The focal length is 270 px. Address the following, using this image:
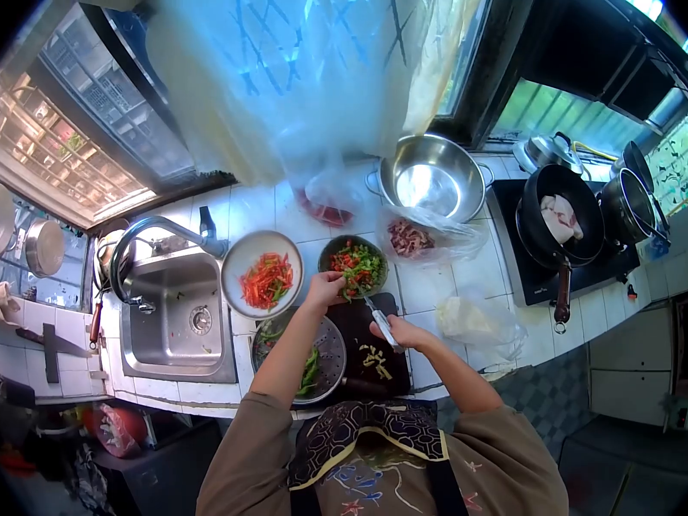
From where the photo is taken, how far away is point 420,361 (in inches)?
24.62

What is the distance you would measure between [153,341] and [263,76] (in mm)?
974

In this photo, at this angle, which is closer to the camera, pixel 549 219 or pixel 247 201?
pixel 549 219

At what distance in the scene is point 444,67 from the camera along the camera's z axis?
42.2 cm

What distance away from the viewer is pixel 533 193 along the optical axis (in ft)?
1.651

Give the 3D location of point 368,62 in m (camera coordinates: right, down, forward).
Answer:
(0.044, -0.373, 0.404)

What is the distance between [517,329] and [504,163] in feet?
2.047

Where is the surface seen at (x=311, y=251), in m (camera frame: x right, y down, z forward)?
(-0.085, -0.017, 0.695)

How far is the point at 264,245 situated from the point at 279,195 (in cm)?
18.3

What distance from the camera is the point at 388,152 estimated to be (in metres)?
0.646

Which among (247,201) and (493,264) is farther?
(247,201)

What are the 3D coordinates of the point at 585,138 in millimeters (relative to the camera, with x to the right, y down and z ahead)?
(1036, -531, 689)

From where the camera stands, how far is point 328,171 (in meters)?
0.606

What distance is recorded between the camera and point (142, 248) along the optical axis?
2.477 ft

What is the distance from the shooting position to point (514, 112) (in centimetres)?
69.1

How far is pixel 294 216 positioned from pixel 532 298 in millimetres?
679

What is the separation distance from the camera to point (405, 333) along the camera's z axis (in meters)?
0.480

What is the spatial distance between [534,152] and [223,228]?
3.413 feet

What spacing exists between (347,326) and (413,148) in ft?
1.561

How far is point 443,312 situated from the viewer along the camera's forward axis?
0.620m
